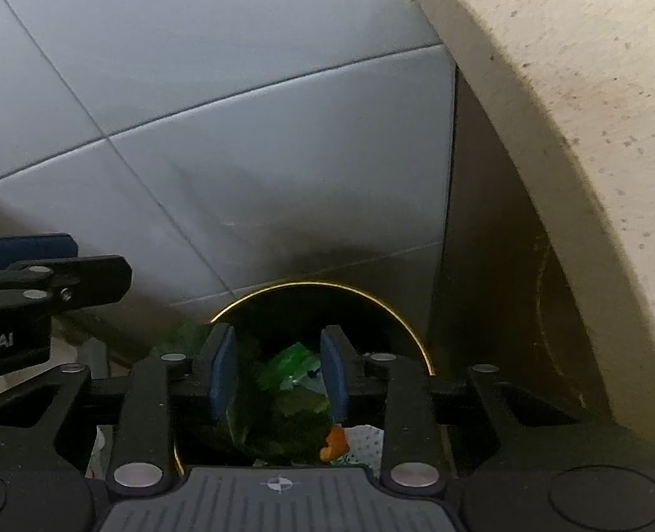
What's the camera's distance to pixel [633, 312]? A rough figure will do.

About 4 in.

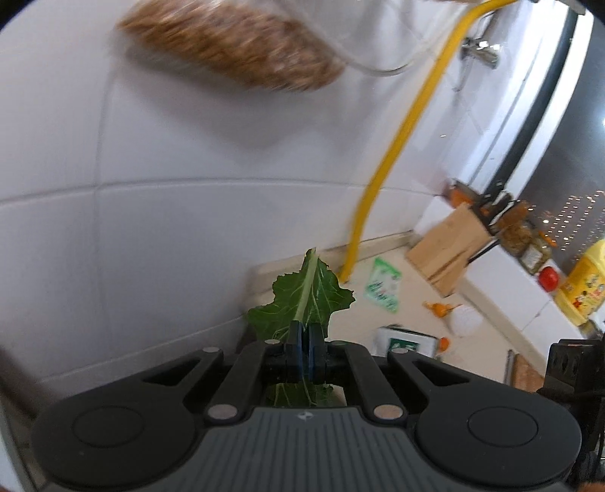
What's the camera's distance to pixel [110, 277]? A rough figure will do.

About 9 in.

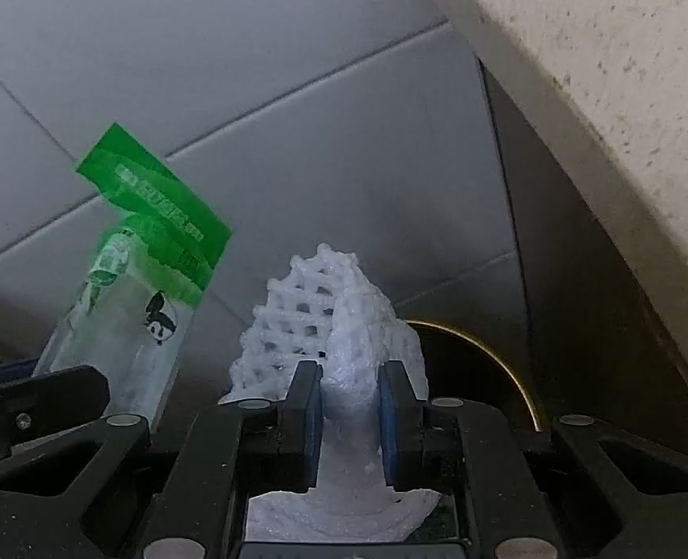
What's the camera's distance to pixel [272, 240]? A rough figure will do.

About 16 in.

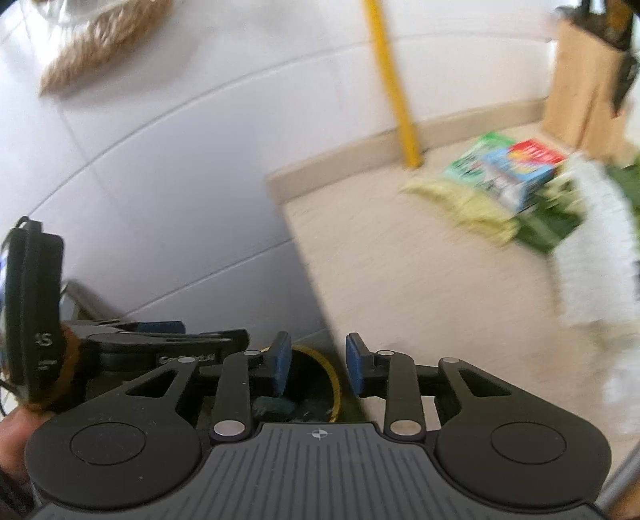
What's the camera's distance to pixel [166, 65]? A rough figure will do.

About 10 in.

